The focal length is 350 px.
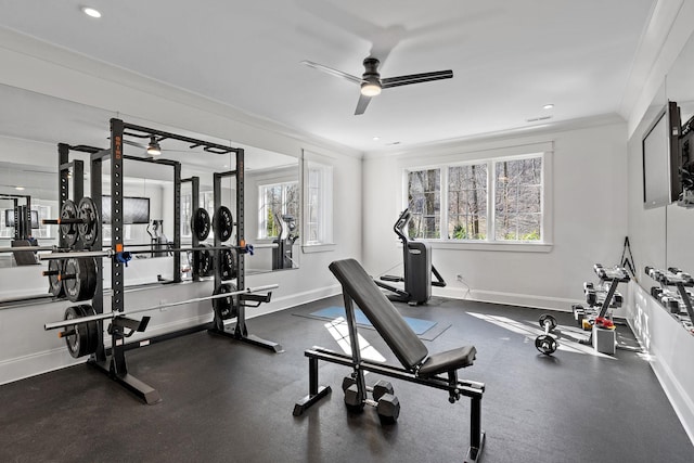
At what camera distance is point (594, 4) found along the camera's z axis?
2303mm

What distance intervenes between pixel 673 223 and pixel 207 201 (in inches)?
164

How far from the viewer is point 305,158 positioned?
5.48 m

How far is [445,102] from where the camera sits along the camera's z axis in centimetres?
405

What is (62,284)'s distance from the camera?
2938mm

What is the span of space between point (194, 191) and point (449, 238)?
4.07 metres

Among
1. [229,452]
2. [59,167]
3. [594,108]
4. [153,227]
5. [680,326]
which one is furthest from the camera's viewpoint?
[594,108]

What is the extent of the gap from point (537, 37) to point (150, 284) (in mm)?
4193

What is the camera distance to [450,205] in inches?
236

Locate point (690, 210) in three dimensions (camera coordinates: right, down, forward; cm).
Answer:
(206, -12, 209)

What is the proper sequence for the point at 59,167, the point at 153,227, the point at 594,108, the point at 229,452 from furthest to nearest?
the point at 594,108, the point at 153,227, the point at 59,167, the point at 229,452

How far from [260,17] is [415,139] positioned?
3.70m

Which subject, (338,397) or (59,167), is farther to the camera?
(59,167)

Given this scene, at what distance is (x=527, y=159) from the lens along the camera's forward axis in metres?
5.34

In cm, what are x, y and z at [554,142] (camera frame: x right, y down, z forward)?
(299, -128, 502)

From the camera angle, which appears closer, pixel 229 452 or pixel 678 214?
pixel 229 452

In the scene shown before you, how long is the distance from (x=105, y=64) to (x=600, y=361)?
508cm

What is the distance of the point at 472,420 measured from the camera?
1.78 metres

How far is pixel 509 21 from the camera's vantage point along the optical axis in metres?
2.49

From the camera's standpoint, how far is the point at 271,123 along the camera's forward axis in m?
4.78

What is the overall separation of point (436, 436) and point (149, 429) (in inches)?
65.8

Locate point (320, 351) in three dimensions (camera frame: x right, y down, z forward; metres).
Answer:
(-0.18, 0.80, 2.33)

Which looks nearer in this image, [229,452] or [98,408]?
[229,452]
